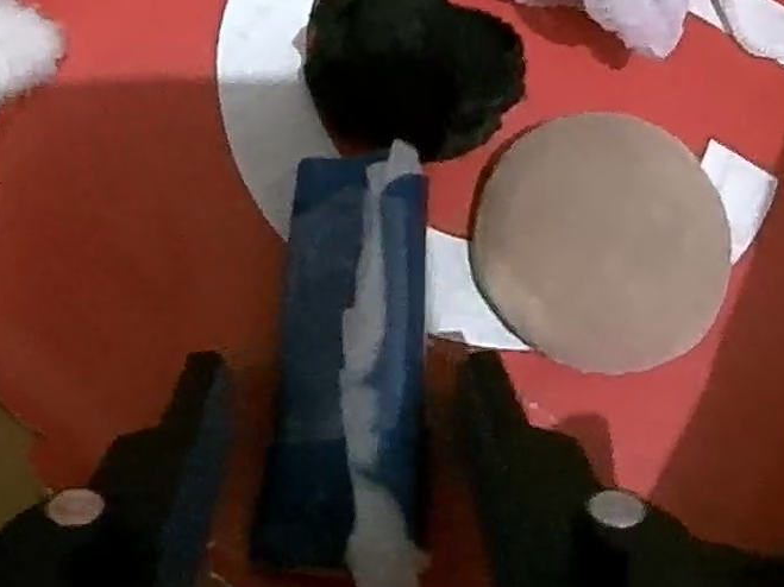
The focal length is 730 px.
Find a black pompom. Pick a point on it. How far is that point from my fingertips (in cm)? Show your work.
Where the fingertips would meet: pixel (347, 389), depth ≈ 12.9 cm
Black pompom: pixel (401, 63), depth ≈ 12.7 cm
Ahead = object depth − fingertip depth = 12.7 − 12.9 = -0.2 cm
Right of the fingertips ≈ 0.9 cm
Down from the fingertips ≈ -5.8 cm
Straight-line distance = √(ahead² + right² + down²) = √((-0.2)² + 0.9² + (-5.8)²) = 5.9 cm
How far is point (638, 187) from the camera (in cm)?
13.6
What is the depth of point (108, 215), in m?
0.145
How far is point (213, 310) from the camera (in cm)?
13.7
